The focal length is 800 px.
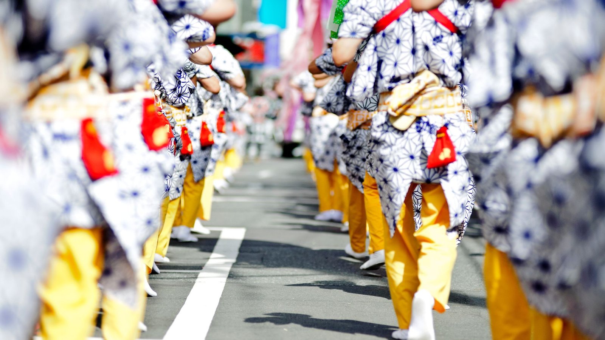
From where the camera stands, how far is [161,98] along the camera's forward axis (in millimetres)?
5652

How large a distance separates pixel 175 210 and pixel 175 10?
3.24m

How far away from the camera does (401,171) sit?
392 centimetres

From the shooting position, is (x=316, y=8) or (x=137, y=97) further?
(x=316, y=8)

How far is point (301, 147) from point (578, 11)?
26.3 meters

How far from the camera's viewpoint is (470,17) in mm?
3824

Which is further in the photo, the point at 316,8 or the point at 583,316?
the point at 316,8

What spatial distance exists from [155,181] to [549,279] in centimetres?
149

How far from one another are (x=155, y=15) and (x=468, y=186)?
1.76 m

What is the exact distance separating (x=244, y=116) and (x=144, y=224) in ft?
56.2

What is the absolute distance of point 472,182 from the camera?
14.5 ft

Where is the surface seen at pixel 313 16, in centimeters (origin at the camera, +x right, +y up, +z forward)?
(12, 165, 859)

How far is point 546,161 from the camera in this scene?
8.73 ft

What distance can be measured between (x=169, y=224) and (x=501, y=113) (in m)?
3.71

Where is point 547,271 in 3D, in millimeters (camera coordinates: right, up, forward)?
(837, -346, 2736)

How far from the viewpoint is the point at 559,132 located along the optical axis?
8.63 ft

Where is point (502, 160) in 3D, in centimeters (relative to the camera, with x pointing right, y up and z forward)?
(72, 3, 289)

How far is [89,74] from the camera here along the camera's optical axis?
2.83m

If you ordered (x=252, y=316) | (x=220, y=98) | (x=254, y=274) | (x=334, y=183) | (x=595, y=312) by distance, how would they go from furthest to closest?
(x=334, y=183) > (x=220, y=98) > (x=254, y=274) > (x=252, y=316) > (x=595, y=312)

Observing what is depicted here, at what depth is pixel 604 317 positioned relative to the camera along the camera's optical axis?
2.40 m

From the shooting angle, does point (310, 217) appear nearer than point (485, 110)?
No

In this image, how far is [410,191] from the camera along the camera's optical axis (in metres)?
4.05

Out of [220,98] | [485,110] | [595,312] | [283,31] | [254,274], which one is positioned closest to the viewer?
[595,312]
